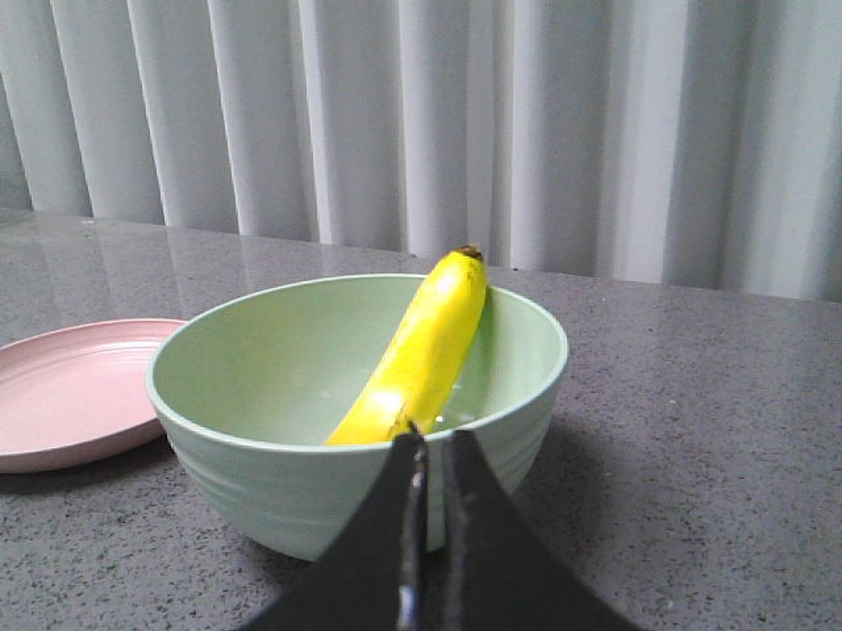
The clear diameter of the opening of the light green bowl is 19 centimetres.
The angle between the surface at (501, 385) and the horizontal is 66°.
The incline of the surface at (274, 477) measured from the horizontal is 79°.
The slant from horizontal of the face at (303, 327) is 71°.
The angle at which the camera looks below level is 21°.
